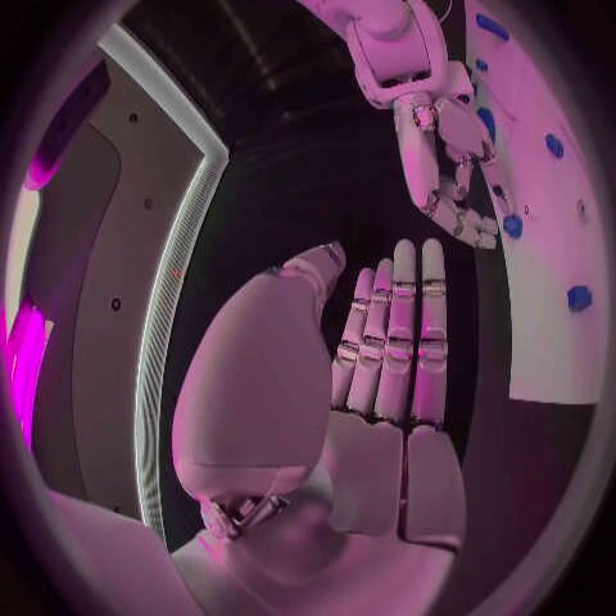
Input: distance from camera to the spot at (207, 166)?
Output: Depth: 97.9 centimeters.
